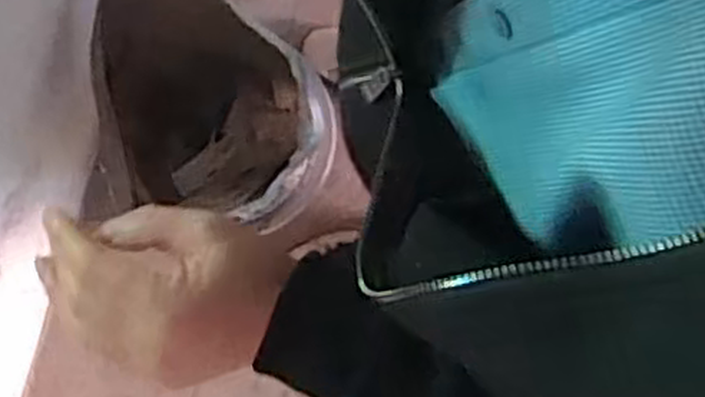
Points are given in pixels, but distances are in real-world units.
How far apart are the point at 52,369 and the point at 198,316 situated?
1002 millimetres

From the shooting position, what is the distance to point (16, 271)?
1.22 m

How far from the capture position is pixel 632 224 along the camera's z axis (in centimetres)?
30.0

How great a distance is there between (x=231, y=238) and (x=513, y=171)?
129 millimetres

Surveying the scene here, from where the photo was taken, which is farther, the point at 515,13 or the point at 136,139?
the point at 136,139

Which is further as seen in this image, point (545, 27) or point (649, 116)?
point (545, 27)

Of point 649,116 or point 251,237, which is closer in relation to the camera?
point 649,116

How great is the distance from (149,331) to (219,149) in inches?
30.23

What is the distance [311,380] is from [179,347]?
74 mm

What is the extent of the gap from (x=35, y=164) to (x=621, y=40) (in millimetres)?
824

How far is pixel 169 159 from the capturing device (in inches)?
47.79

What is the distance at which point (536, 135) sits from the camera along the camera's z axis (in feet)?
1.13

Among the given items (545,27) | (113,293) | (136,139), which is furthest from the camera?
(136,139)

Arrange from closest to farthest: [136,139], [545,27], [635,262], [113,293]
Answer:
[635,262] → [545,27] → [113,293] → [136,139]

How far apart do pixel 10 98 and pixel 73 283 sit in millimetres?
472

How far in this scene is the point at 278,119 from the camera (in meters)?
1.19

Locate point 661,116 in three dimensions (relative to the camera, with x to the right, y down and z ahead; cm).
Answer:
(8.7, -2.5, 27.8)

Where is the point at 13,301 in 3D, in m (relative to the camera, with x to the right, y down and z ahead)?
(-0.491, 0.155, 1.239)

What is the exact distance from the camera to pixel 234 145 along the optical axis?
1.16 metres

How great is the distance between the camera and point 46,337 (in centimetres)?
129.0

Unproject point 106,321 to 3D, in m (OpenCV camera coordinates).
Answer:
(-0.116, 0.059, 0.411)

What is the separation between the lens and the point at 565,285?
0.29 m

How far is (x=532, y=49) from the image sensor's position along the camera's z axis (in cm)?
33.0
